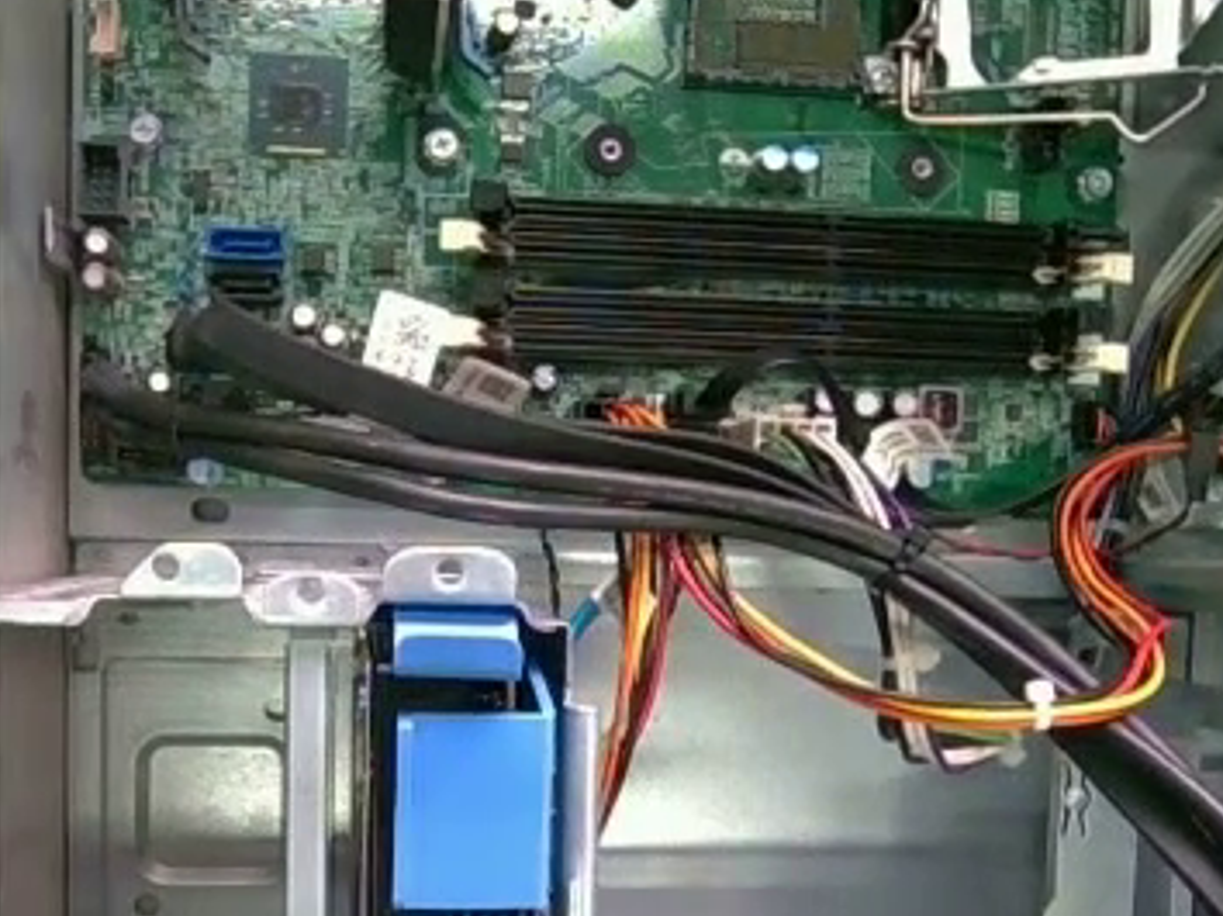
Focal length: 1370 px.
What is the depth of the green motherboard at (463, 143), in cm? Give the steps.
Physical size ~ 24.1 cm
Endpoints: (81, 143), (1114, 143)
Size in pixels = 1114 - 81 = 1033 px
Distance = focal length * physical size / size in pixels = 1370 * 24.1 / 1033 = 32.0 cm
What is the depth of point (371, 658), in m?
0.183
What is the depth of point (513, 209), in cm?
30.8
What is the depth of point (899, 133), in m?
0.323
